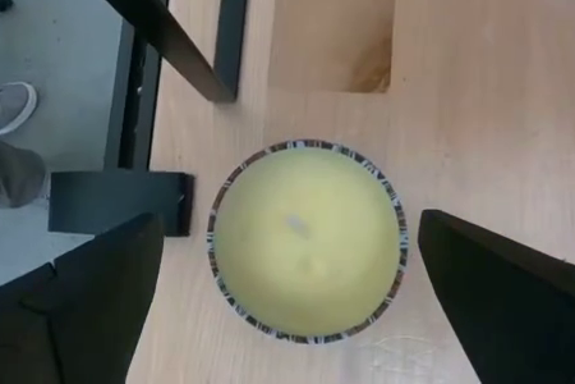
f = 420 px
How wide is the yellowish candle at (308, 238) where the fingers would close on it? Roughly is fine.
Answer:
Just about 6 cm.
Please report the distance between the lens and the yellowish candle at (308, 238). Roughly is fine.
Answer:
Roughly 12 cm from the viewpoint.
